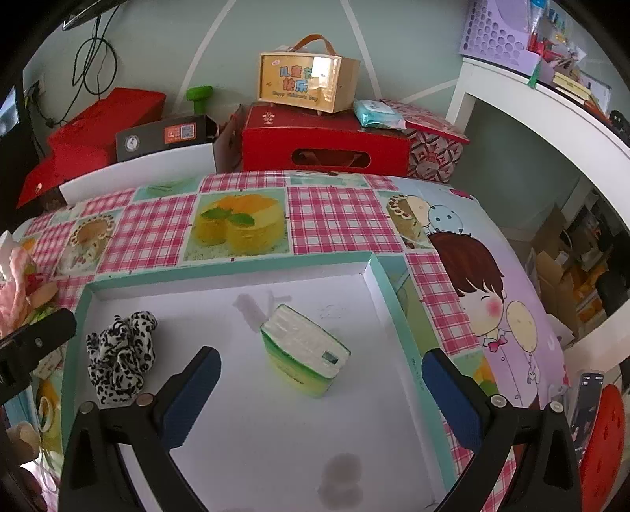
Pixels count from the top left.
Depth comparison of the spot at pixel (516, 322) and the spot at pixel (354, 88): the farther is the spot at pixel (354, 88).
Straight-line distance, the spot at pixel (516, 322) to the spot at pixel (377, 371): eighteen centimetres.
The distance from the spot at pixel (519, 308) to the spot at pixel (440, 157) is forty-four centimetres.
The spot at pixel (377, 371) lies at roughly eighteen centimetres from the camera.
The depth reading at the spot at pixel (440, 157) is fifty centimetres.
